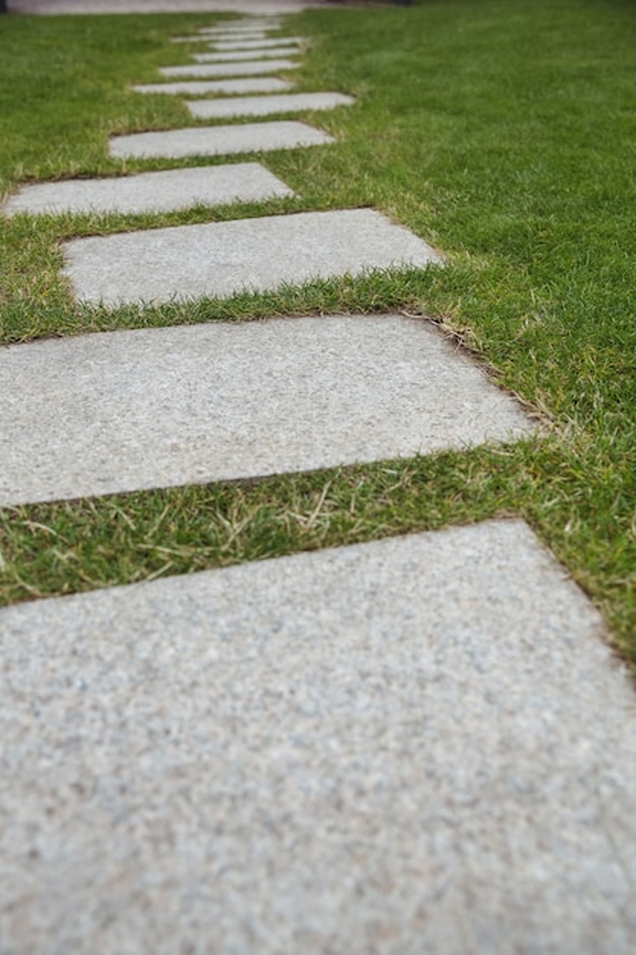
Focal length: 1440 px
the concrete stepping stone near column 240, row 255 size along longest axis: 2 ft
